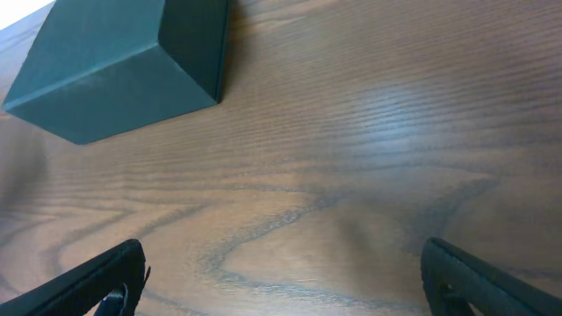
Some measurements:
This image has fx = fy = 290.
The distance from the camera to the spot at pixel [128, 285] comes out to 8.8 cm.
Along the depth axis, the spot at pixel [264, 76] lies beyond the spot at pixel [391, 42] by 4.1 cm.
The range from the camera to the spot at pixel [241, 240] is 20.3 cm.
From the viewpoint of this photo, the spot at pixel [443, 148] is 17.4 cm away.
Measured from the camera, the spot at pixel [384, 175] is 18.2 cm away.
